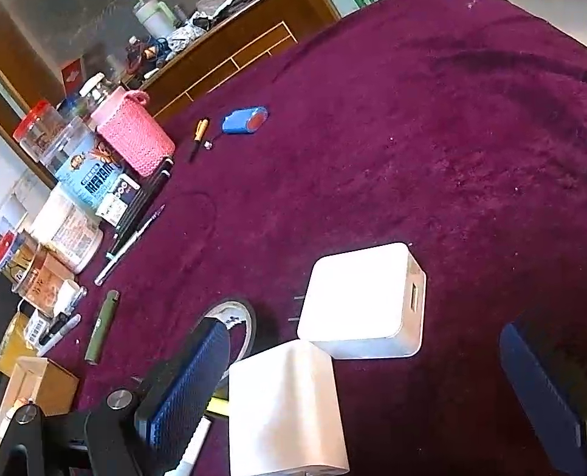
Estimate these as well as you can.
Query: does the surface at (529, 312) sit further than 10 in away from the lens
Result: no
Query: Is the surface at (92, 124) set back farther from the camera than the surface at (105, 23)?
Result: no
Query: Measure how far the surface at (307, 44) and the surface at (529, 312) are from each other. Use inches.
Result: It comes to 21.0 in.
Query: What's the 3D distance the surface at (92, 124) to the surface at (449, 172)? Use inches.
Result: Close to 21.4 in.
